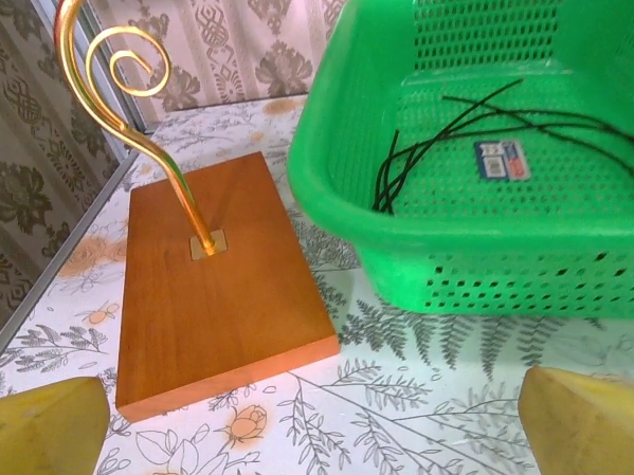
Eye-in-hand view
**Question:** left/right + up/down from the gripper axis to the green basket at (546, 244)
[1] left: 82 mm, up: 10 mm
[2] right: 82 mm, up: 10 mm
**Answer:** [2] right: 82 mm, up: 10 mm

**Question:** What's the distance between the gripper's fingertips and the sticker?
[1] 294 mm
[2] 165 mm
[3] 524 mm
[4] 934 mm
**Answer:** [1] 294 mm

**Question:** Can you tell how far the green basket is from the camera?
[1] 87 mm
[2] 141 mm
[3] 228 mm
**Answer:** [2] 141 mm

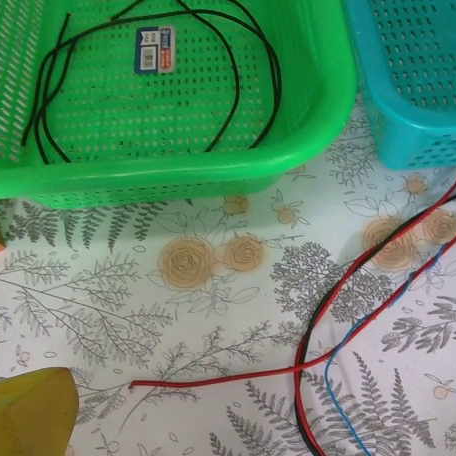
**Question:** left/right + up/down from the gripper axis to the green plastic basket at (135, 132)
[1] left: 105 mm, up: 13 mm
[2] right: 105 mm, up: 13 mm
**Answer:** [1] left: 105 mm, up: 13 mm

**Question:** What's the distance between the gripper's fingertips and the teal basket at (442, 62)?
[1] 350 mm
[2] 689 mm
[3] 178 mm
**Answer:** [1] 350 mm

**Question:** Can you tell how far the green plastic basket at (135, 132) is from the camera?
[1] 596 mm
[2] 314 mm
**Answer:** [2] 314 mm

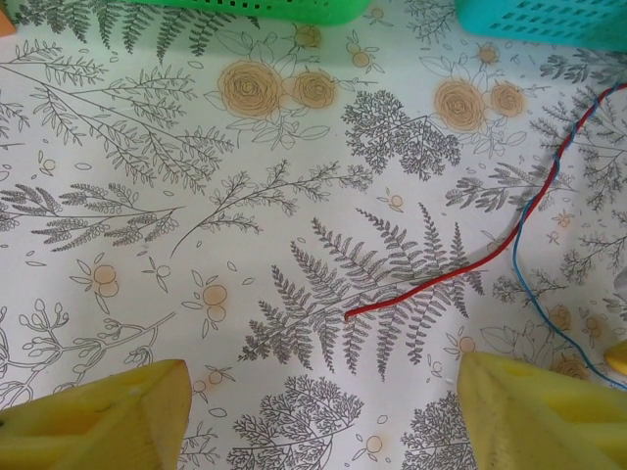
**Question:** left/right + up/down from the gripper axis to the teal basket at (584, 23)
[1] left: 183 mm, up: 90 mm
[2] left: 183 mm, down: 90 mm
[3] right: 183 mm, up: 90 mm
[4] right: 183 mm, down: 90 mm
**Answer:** [3] right: 183 mm, up: 90 mm

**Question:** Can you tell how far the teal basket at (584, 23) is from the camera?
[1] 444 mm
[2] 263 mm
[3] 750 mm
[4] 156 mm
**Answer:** [2] 263 mm

